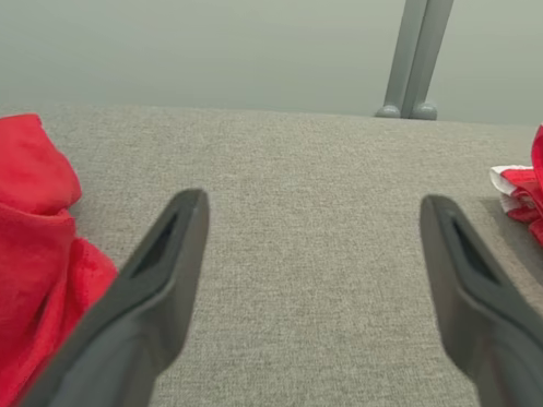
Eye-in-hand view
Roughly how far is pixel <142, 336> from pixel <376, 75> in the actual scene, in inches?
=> 26.9 inches or so.
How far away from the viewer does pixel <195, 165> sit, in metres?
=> Pixel <195, 165> sits about 0.333 metres away.
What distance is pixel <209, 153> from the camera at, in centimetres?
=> 35.0 centimetres or so.
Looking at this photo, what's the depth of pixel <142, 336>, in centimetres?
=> 8.0 centimetres, roughly.
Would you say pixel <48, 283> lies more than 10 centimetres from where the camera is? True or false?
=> True.
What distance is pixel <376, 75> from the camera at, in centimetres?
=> 71.4 centimetres from the camera.
